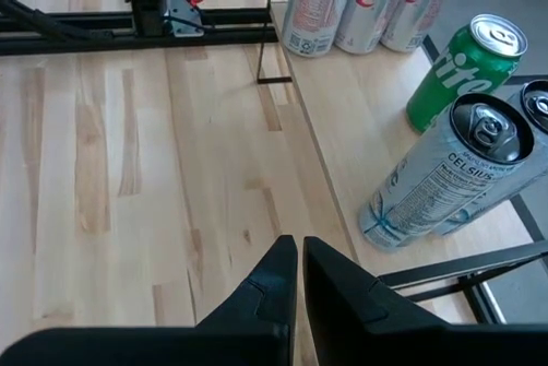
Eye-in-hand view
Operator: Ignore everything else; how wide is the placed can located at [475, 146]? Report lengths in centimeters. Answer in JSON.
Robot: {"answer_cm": 5.2}
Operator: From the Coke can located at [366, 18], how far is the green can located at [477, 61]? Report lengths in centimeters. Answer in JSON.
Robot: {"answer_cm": 14.7}
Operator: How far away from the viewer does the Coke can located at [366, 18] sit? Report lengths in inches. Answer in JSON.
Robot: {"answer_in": 16.1}
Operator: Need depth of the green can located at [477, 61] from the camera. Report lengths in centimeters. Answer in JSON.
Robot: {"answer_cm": 31.4}
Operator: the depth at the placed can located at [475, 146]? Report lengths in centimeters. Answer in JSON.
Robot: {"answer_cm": 20.9}
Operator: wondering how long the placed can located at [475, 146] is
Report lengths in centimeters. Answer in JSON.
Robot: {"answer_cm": 15.5}
